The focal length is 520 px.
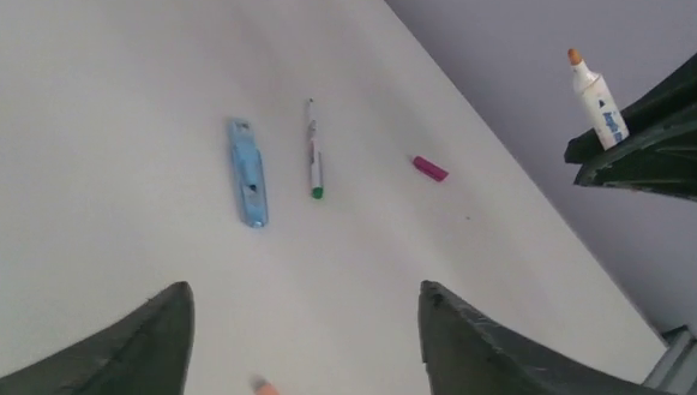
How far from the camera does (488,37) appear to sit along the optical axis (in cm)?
75.6

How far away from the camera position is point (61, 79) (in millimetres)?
429

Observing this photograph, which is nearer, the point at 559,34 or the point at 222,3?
the point at 222,3

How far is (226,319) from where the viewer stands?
1.230 ft

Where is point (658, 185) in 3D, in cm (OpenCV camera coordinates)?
(16.2, -0.6, 28.3)

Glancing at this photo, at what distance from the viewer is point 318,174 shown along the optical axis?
50.2 centimetres

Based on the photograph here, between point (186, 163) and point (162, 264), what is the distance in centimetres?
10.3

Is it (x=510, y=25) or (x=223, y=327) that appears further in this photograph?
(x=510, y=25)

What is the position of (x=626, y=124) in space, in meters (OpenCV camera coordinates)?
(0.143, -0.037, 0.280)

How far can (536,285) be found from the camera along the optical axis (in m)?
0.58

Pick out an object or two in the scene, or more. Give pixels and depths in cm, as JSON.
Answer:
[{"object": "magenta cap", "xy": [430, 168], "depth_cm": 59.5}, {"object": "light blue cap", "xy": [247, 172], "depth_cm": 45.8}]

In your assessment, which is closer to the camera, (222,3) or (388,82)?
(222,3)

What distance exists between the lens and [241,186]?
0.45 meters

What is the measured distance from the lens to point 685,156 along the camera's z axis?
0.892 feet

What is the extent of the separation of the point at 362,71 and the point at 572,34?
0.27m

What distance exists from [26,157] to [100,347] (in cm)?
34.6

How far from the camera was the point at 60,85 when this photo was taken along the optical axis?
1.395 feet

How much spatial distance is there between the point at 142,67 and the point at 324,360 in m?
0.32
